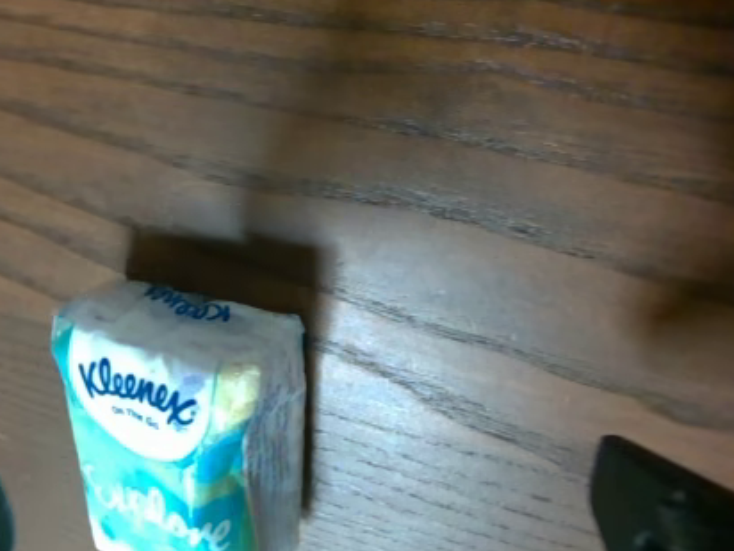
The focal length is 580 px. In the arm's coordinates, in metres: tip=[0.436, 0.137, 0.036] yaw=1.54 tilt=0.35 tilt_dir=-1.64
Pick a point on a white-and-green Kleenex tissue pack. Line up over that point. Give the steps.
White-and-green Kleenex tissue pack: pixel (177, 362)
Going straight down, the gripper lands at: (349, 370)
Error right in the image: about -0.026 m
Error up in the image: about 0.012 m
Image right, in the arm's axes = (cos(yaw), sin(yaw)) = (cos(1.54), sin(1.54)) = (0.031, 1.000)
Image up, in the arm's axes = (-sin(yaw), cos(yaw)) = (-1.000, 0.031)
Move = error right * image right + error up * image up = -0.026 * (0.031, 1.000) + 0.012 * (-1.000, 0.031) = (-0.013, -0.026) m
Goal = tip + move = (0.436, 0.137) + (-0.013, -0.026) = (0.423, 0.111) m
Length of the move = sqrt((-0.013)^2 + (-0.026)^2) = 0.029 m
Lined up already (within 0.02 m)? 0.029 >= 0.02, so no
